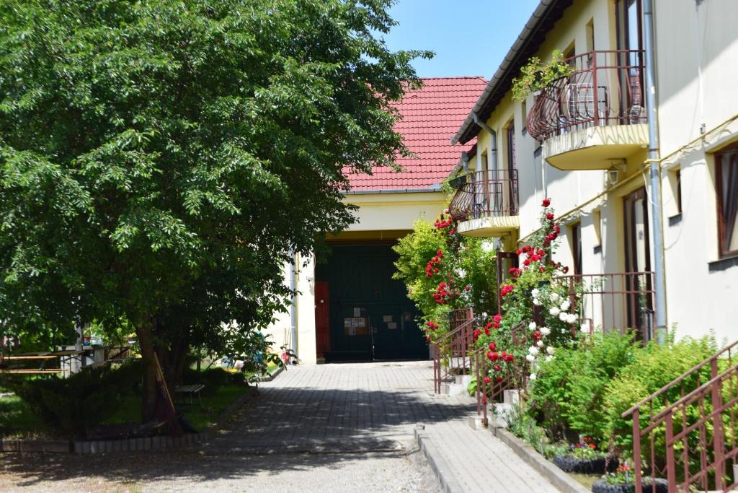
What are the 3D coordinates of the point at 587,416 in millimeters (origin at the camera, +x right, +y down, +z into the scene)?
(2164, 1683, 8875)

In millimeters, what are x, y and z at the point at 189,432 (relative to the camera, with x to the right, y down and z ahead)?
(-2680, 2760, 13367)

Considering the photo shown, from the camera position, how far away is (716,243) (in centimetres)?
905

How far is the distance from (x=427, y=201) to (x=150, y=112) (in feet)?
60.1

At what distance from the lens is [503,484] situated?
8.88 metres

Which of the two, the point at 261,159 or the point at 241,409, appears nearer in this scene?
the point at 261,159

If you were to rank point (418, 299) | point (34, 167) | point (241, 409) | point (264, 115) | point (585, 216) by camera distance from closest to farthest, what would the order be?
point (34, 167), point (264, 115), point (585, 216), point (241, 409), point (418, 299)

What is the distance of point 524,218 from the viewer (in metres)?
18.0

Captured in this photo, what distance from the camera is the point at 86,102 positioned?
999 centimetres

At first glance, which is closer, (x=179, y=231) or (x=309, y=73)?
(x=179, y=231)

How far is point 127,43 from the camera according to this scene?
35.5 feet

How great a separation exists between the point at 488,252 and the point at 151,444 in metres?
11.2

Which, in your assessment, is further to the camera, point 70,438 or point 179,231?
point 70,438

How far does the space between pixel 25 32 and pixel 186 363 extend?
972cm

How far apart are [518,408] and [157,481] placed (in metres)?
4.67

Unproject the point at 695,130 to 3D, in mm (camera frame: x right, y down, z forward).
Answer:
(3422, -1215, 9391)

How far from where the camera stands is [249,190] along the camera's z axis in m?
11.4

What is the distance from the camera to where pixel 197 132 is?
1077 centimetres

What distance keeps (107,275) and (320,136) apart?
13.2ft

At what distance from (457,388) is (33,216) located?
10824 mm

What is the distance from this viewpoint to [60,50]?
10.3m

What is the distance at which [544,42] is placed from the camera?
623 inches

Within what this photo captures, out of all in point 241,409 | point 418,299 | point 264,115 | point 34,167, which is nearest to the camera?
point 34,167
